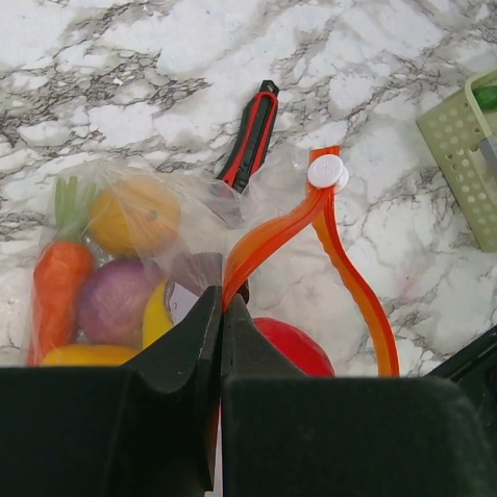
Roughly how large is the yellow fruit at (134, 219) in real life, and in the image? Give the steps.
True size ≈ 5.9 cm
Edge pixels: (134, 177), (134, 255)
Size in pixels = 255 − 177 = 78 px
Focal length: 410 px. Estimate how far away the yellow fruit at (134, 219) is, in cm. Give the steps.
Depth = focal length × true size / size in pixels = 410 × 5.9 / 78 = 31.0 cm
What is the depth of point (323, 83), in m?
0.464
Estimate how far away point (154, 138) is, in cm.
38.2
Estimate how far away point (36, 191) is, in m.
0.338
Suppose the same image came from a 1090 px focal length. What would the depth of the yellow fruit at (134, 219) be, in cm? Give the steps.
Depth = focal length × true size / size in pixels = 1090 × 5.9 / 78 = 82.4 cm
